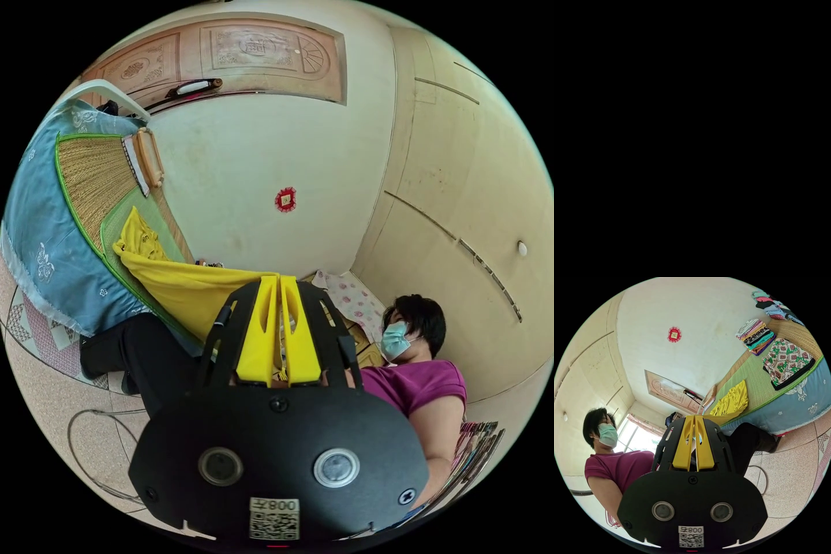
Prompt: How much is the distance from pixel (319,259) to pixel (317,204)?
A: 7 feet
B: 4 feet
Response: B

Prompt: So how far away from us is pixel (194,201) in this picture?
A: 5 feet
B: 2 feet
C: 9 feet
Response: A

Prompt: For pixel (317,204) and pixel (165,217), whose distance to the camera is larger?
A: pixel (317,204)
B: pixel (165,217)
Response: A

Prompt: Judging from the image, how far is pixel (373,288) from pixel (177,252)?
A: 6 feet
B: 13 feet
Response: B

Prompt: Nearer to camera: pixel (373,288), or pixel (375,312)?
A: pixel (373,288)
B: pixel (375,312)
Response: B

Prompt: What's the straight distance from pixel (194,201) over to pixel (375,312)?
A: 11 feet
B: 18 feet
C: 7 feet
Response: A

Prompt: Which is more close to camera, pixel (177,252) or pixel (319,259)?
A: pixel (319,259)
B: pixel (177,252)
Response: B

